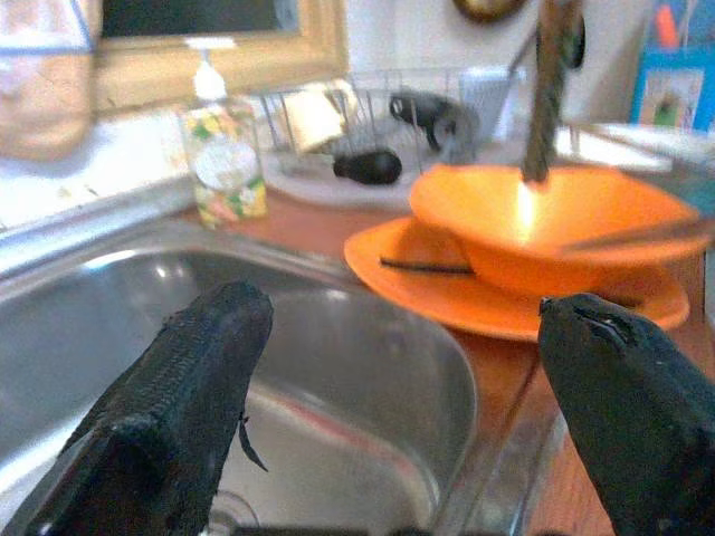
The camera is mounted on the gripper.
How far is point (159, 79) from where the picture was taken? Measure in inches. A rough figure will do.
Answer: 20 inches
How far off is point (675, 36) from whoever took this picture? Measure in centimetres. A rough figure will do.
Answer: 58 centimetres
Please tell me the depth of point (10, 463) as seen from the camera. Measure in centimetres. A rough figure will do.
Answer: 37 centimetres
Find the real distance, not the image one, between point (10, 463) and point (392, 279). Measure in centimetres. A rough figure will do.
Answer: 35 centimetres
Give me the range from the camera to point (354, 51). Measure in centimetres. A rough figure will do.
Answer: 79 centimetres
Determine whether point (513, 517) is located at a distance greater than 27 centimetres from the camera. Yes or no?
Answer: No
